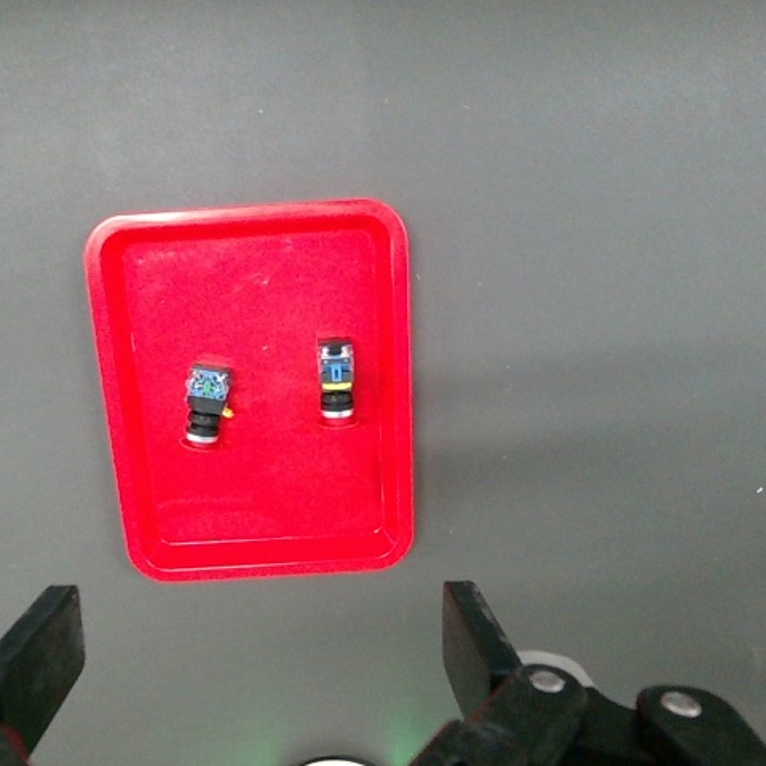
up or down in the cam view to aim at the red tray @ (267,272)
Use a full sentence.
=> For the fingers to point right at the red tray @ (267,272), the wrist-cam view says move up.
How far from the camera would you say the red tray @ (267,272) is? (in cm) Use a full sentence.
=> From the lens, the red tray @ (267,272) is about 53.4 centimeters away.
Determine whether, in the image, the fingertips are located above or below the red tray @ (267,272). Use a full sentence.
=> In the image, the fingertips are below the red tray @ (267,272).
